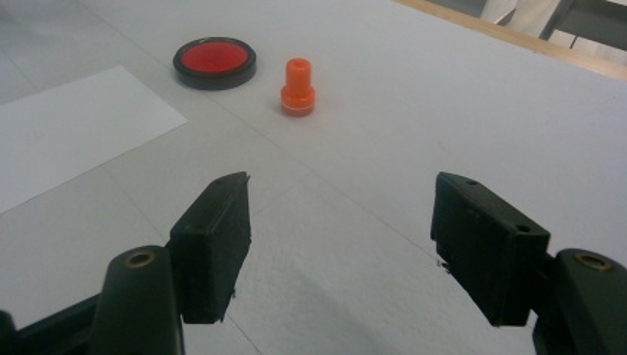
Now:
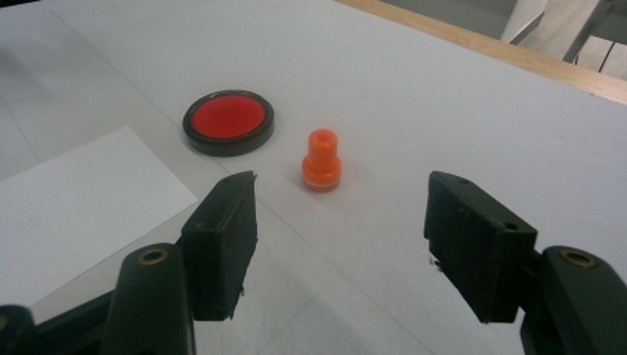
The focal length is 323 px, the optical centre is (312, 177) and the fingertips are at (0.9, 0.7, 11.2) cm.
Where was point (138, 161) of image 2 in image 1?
[131, 92]
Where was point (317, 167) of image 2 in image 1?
[293, 92]
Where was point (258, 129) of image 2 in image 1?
[241, 67]
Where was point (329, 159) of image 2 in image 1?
[303, 83]
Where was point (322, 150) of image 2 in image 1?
[298, 74]
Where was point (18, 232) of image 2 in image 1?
[23, 143]
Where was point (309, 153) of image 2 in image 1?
[287, 80]
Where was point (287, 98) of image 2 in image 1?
[268, 47]
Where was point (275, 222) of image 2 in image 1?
[256, 137]
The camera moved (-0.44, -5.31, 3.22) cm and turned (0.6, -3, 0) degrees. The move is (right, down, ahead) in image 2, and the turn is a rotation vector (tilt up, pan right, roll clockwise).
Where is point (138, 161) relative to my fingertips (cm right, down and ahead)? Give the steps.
Match in image 1: (131, 92)
Lens distortion: small
Without the rotation = (131, 92) rotated by (-0.6, 3, 0) degrees = (153, 98)
Disparity in y = 98 − 161 = -63 px
Pixels from centre = 98 − 177 = -79 px
Depth = (focal length × move down − pixels from centre × move ahead) / disparity = (323 × (-5.31) − (-79) × 3.22) / (-63) = (-1715.13 − (-254.38)) / (-63) = -1460.75 / (-63) = 23.2 cm
Right of the camera ≈ -12.6 cm
Down from the camera ≈ -1.1 cm
From the fingertips = (right, down, depth) − fingertips = (-12.6, -1.1, 23.2) − (0.9, 0.7, 11.2) = (-13.5, -1.8, 12.0) cm
Between the fingers? no
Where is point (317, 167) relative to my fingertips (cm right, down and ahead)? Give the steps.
Match in image 1: (293, 92)
Lens distortion: small
Without the rotation = (293, 92) rotated by (-0.6, 3, 0) degrees = (310, 96)
Disparity in y = 96 − 167 = -71 px
Pixels from centre = 96 − 177 = -81 px
Depth = (focal length × move down − pixels from centre × move ahead) / disparity = (323 × (-5.31) − (-81) × 3.22) / (-71) = (-1715.13 − (-260.82)) / (-71) = -1454.31 / (-71) = 20.5 cm
Right of the camera = (x − centre x) × depth / focal length = (317 − 312) × 20.5 / 323 = 0.3 cm
Down from the camera = (y − centre y) × depth / focal length = (167 − 177) × 20.5 / 323 = -0.6 cm
From the fingertips = (right, down, depth) − fingertips = (0.3, -0.6, 20.5) − (0.9, 0.7, 11.2) = (-0.6, -1.3, 9.3) cm
Between the fingers? no
